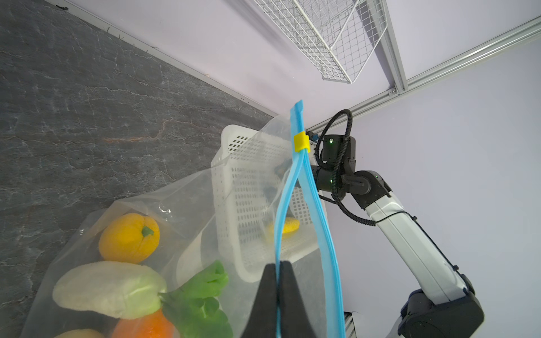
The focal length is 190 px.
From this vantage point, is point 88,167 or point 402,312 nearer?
point 88,167

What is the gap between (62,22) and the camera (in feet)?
0.967

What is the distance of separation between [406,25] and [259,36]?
361 mm

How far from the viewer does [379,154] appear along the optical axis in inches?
29.21

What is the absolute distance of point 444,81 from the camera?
2.101 ft

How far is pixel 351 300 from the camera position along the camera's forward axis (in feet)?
2.473

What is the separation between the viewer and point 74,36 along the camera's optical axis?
0.989 ft

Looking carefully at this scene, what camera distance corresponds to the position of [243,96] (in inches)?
23.44

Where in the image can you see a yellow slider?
[302,141]

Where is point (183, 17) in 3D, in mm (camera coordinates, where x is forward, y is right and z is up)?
(377, -179, 276)

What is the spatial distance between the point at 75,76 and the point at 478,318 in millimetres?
699

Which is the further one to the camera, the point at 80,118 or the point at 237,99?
the point at 237,99

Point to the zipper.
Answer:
[297,120]

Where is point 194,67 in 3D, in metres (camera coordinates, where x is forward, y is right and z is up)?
(0.486, -0.203, 0.237)

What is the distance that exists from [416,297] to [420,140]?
1.627 feet

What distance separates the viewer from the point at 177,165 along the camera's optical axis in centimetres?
37.2

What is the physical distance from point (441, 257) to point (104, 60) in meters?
0.661

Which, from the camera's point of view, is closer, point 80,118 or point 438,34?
point 80,118

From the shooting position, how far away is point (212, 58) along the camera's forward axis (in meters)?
0.473
